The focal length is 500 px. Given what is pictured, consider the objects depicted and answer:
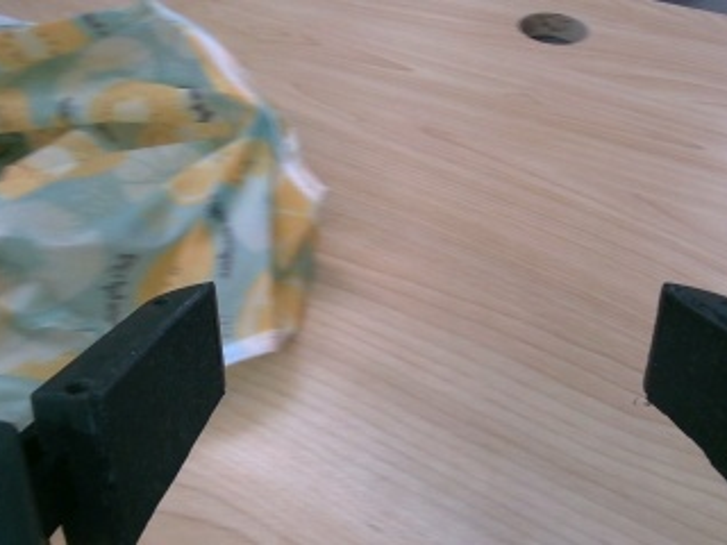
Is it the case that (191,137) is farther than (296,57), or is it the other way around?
(296,57)

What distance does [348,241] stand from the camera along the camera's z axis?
22.4cm

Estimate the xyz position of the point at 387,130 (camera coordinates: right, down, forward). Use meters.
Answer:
(0.014, -0.079, 0.275)

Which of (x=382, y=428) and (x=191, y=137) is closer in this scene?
(x=382, y=428)

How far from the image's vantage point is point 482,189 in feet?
0.794

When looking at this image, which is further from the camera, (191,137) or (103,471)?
(191,137)

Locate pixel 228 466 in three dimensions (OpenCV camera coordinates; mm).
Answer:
(-44, 64, 164)

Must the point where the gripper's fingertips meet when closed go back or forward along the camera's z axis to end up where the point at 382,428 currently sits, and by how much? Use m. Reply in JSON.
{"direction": "forward", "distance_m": 0.058}

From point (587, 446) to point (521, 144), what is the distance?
164 millimetres

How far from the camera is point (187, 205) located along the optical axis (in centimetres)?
18.2

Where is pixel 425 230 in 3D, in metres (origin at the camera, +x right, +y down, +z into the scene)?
(0.029, -0.019, 0.226)

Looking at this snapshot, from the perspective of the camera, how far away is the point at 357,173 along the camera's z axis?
25.3cm

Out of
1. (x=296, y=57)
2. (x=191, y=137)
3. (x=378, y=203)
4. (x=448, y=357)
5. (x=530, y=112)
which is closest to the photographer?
(x=448, y=357)

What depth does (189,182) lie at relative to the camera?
0.185m

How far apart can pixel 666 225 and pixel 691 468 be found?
11.4 centimetres

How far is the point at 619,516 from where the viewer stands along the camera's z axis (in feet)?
0.487

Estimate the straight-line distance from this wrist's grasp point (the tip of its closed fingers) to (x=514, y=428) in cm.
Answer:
8.2

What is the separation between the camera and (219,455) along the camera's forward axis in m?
0.167

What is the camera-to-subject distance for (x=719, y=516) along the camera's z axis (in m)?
0.147

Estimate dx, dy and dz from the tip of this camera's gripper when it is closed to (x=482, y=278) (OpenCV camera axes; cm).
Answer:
(3.5, -0.4, 9.6)

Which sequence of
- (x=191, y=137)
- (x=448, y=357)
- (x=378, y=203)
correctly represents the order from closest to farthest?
1. (x=448, y=357)
2. (x=191, y=137)
3. (x=378, y=203)

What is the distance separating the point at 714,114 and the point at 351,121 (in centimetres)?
21.1

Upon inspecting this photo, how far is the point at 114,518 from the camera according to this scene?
6.5 centimetres

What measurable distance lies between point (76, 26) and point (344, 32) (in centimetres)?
18.2

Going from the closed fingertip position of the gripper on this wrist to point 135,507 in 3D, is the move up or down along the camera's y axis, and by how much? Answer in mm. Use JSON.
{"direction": "down", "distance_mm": 25}

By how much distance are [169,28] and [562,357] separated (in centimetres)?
21.3

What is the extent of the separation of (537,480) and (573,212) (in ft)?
0.423
